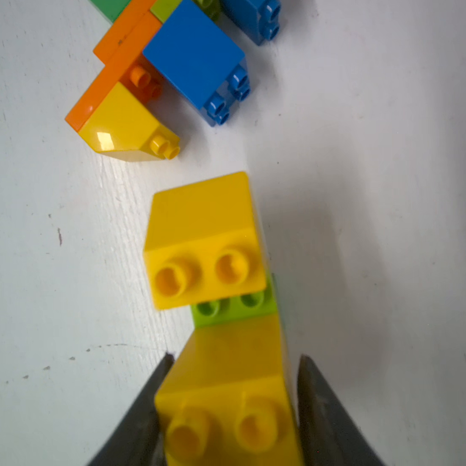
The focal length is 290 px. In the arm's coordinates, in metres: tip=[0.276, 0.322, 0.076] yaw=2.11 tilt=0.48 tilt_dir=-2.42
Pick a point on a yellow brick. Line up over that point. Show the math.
Yellow brick: pixel (227, 389)
Spot straight below the gripper: (231, 372)
Error right in the picture ~ 0.002 m
Error up in the picture ~ 0.011 m, ignoring height (the point only appears below the landing spot because of the viewpoint)
Picture right, in the arm's axes = (cos(yaw), sin(yaw)) = (cos(2.11), sin(2.11)) = (-0.513, 0.858)
Picture up, in the arm's axes = (-sin(yaw), cos(yaw)) = (-0.858, -0.513)
Move = error right * picture right + error up * picture up = 0.002 * (-0.513, 0.858) + 0.011 * (-0.858, -0.513) = (-0.010, -0.004) m
Target = tip + move = (0.276, 0.322) + (-0.010, -0.004) = (0.266, 0.318) m
Distance to move = sqrt((-0.010)**2 + (-0.004)**2) = 0.011 m
Already lined up (within 0.02 m)? 0.011 < 0.02, so yes
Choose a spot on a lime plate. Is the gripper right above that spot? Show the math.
Lime plate: pixel (234, 310)
Spot straight below the gripper: (231, 372)
Error right in the picture ~ 0.000 m
Error up in the picture ~ 0.020 m
Picture right, in the arm's axes = (cos(yaw), sin(yaw)) = (cos(2.11), sin(2.11)) = (-0.513, 0.858)
Picture up, in the arm's axes = (-sin(yaw), cos(yaw)) = (-0.858, -0.513)
Move = error right * picture right + error up * picture up = 0.000 * (-0.513, 0.858) + 0.020 * (-0.858, -0.513) = (-0.017, -0.010) m
Target = tip + move = (0.276, 0.322) + (-0.017, -0.010) = (0.259, 0.312) m
Distance to move = sqrt((-0.017)**2 + (-0.010)**2) = 0.01972 m
Lined up (within 0.02 m)? 0.01972 < 0.02, so yes
